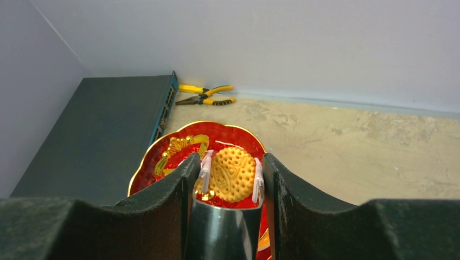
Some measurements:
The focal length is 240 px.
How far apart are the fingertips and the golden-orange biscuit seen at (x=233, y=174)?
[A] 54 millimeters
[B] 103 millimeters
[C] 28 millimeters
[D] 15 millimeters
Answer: [C]
